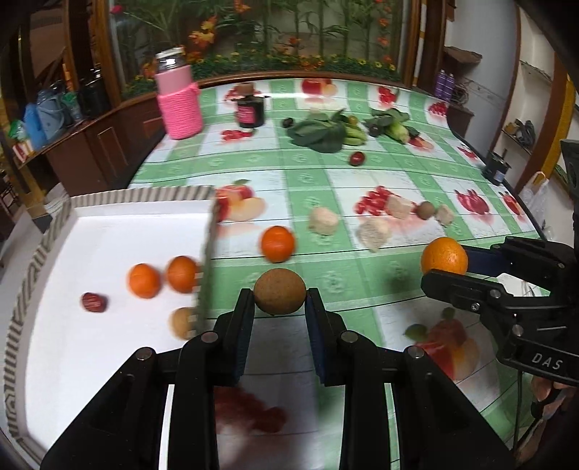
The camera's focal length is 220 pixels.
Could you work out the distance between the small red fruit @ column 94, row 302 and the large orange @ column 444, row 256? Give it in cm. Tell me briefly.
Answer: That's roughly 27 centimeters.
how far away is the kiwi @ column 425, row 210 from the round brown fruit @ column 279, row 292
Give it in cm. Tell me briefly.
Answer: Close to 22 centimeters.
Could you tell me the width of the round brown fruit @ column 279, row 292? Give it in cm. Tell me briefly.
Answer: I'd say 3 centimeters.
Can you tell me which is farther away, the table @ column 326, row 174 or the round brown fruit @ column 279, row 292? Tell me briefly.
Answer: I'd go with the table.
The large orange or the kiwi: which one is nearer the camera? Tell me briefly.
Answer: The large orange sits closer.
